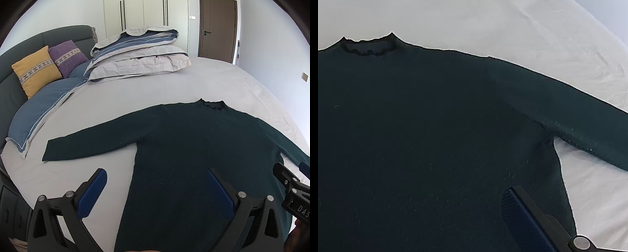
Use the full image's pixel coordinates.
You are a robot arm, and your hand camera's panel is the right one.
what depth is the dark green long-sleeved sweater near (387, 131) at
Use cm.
33.6 cm
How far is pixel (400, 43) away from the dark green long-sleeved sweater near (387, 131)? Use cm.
23.1 cm
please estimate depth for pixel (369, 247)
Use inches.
9.3 in
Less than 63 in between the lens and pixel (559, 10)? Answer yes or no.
Yes
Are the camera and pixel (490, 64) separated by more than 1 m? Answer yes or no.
No
